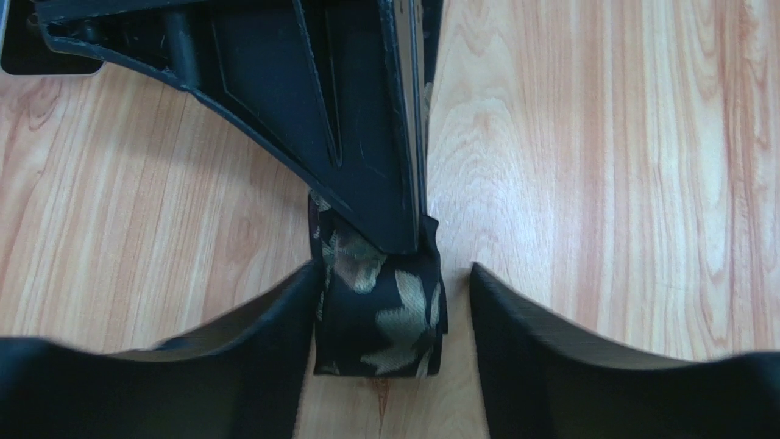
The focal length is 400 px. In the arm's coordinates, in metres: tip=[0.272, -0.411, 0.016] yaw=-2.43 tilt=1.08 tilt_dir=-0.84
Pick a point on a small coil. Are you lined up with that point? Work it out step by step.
Small coil: pixel (381, 316)
Spot straight below the gripper: (393, 273)
Error right in the picture ≈ -0.002 m
Error up in the picture ≈ -0.015 m
Picture right, in the arm's axes = (cos(yaw), sin(yaw)) = (cos(-2.43), sin(-2.43)) = (-0.757, -0.653)
Picture up, in the arm's axes = (-sin(yaw), cos(yaw)) = (0.653, -0.757)
Move = error right · picture right + error up · picture up = -0.002 · (-0.757, -0.653) + (-0.015) · (0.653, -0.757) = (-0.008, 0.013) m
Target = tip + move = (0.272, -0.411) + (-0.008, 0.013) = (0.264, -0.398) m
Length of the move = √((-0.008)² + 0.013²) = 0.015 m
Lined up (within 0.02 m)? 0.015 < 0.02, so yes
